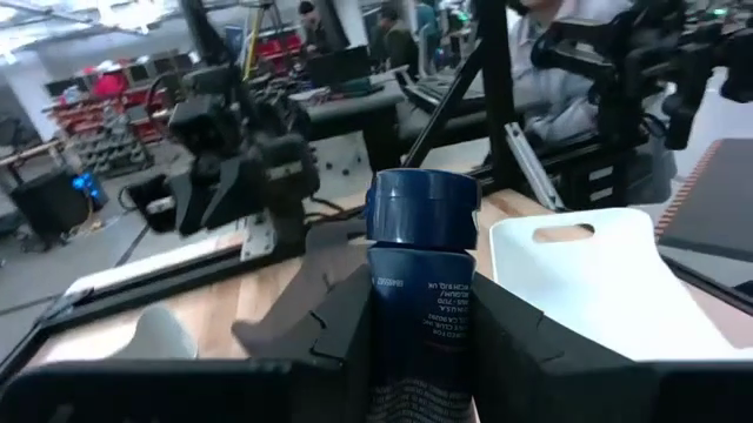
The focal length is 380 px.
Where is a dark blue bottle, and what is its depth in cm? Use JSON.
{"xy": [421, 201], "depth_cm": 8.8}
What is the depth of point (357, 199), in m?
0.712
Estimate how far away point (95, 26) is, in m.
3.834
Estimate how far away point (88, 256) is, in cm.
305.4
